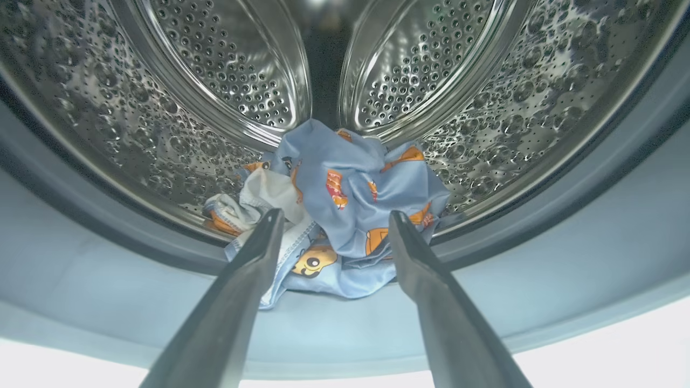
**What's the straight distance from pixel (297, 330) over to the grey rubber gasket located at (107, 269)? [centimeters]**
Roughly 13.6 centimeters in a straight line.

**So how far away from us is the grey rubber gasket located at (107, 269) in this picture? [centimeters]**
Roughly 16.7 centimeters from the viewpoint.

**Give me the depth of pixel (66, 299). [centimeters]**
Somewhere near 13.8 centimeters.

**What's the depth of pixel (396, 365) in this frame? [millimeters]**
About 179 millimeters from the camera.

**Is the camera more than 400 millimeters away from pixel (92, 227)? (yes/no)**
no

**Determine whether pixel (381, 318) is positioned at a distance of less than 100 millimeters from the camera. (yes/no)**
no

